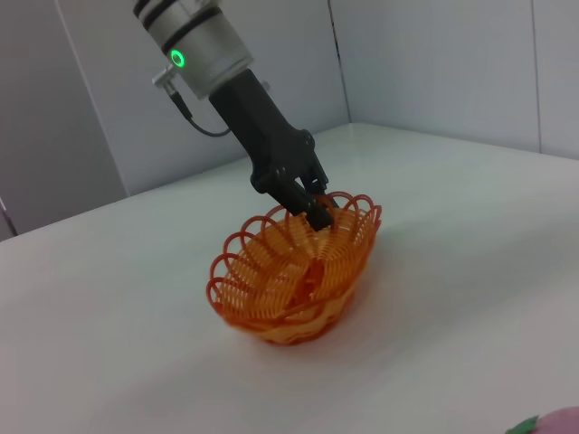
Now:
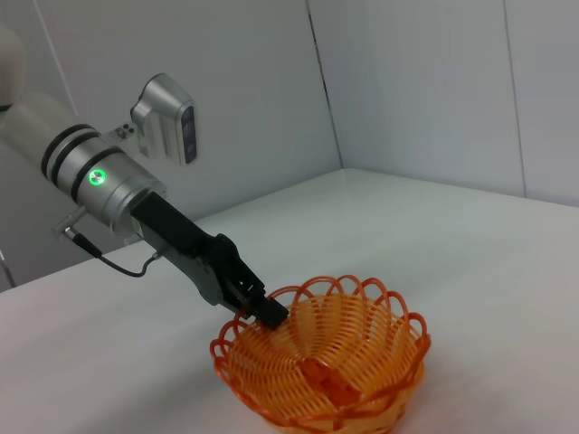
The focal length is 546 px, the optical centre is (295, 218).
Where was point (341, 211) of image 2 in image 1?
[348, 164]
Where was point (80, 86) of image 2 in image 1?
[79, 28]
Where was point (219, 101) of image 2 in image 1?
hidden
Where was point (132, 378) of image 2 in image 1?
[131, 324]
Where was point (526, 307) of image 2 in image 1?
[538, 261]
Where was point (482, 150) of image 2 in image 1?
[497, 102]
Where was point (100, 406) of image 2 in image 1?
[98, 351]
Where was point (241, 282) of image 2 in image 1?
moved
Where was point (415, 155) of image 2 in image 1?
[426, 109]
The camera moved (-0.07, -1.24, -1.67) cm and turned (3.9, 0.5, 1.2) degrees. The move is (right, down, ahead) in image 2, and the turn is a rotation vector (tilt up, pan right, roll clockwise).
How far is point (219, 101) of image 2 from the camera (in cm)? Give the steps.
Match in image 1: hidden, so can't triangulate
Estimated depth: about 84.6 cm
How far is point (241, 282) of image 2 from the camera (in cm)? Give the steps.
Match in image 1: it moved, so can't triangulate
Estimated depth: about 39.5 cm
